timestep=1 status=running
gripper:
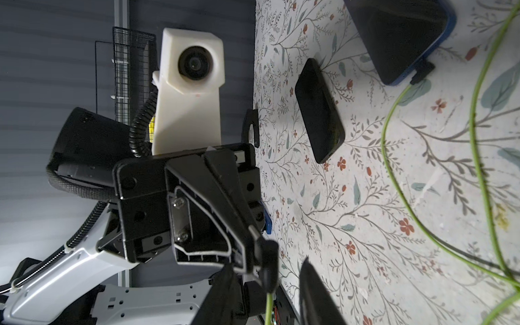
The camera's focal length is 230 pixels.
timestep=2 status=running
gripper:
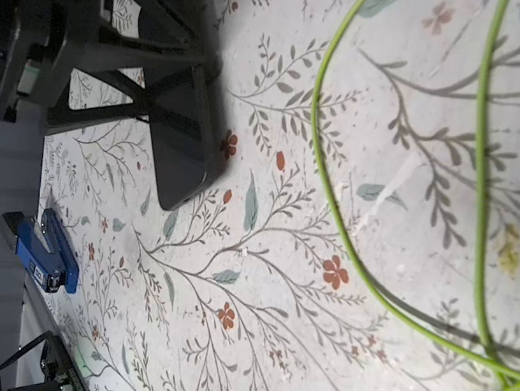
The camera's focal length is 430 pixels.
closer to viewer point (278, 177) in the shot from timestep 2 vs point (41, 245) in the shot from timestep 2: point (278, 177) in the shot from timestep 2
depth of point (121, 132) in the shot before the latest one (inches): 8
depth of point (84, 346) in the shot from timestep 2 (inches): 18
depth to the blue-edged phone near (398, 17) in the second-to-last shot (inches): 8
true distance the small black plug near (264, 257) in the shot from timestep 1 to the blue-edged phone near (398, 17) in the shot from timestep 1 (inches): 9
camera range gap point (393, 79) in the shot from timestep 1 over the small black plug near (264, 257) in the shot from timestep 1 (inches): 4
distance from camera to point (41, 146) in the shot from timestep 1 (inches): 25
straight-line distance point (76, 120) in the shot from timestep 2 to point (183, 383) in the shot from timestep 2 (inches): 7
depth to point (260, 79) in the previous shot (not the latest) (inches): 25
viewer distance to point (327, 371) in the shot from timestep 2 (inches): 8
